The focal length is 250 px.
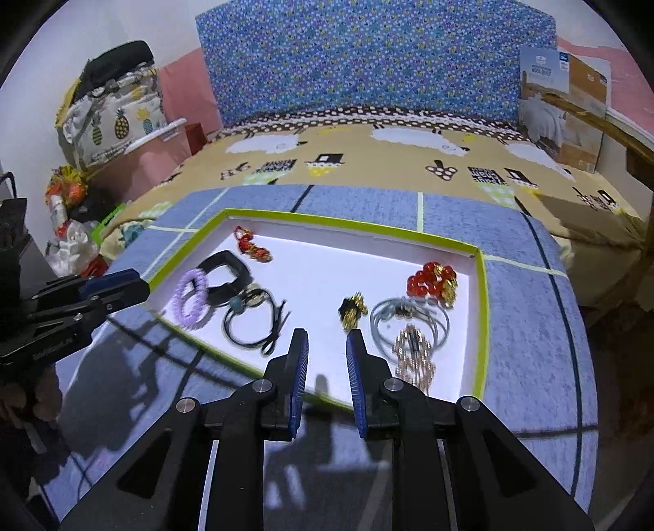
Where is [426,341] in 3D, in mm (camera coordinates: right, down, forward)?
(71, 47, 162)

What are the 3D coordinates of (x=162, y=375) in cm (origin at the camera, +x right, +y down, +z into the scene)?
(-13.6, 8.5, 16.6)

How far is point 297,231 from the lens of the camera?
259 millimetres

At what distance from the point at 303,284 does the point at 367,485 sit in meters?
0.168

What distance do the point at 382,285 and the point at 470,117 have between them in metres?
1.280

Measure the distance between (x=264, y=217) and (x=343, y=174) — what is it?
0.339m

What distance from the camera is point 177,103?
109.1 cm

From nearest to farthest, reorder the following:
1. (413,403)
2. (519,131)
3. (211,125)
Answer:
(413,403)
(519,131)
(211,125)

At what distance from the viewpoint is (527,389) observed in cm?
12.3

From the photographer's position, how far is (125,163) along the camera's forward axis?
72.7 centimetres

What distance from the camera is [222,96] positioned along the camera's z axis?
1096 mm

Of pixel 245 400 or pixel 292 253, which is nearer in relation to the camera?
pixel 245 400

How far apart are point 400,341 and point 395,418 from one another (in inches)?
4.16

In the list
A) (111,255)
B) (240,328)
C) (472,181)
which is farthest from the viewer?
(111,255)

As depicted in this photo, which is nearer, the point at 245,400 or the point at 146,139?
the point at 245,400

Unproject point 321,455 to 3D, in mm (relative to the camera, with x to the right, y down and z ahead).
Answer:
(-2, 108, 122)

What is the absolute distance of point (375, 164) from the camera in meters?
0.572

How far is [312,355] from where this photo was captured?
172 mm

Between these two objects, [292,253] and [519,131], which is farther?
[519,131]

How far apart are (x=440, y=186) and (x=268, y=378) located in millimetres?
512

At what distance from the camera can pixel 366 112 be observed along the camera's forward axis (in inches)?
40.16

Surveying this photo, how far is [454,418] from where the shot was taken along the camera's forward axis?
0.205 ft

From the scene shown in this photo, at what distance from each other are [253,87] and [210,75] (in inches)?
11.90
